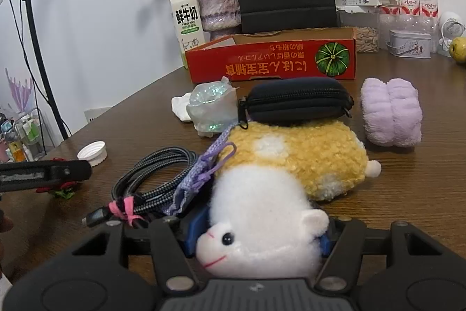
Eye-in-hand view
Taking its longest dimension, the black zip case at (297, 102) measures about 3.0 inches.
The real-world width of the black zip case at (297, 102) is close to 1.3 inches.
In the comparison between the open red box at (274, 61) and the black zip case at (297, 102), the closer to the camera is the black zip case.
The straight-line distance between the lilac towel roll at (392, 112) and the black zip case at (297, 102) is 3.7 inches.
